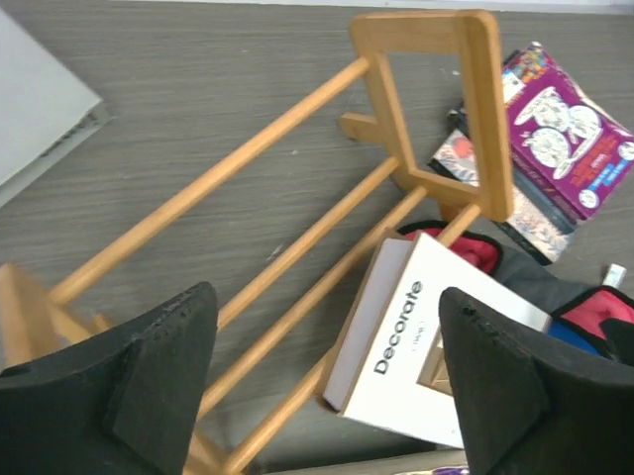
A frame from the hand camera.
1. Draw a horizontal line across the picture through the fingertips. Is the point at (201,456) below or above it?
In the picture, the point at (201,456) is below the fingertips.
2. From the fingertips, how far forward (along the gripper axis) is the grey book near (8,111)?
Around 27.5cm forward.
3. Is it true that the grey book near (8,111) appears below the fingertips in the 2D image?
No.
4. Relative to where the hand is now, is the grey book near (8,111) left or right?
I'd say left.
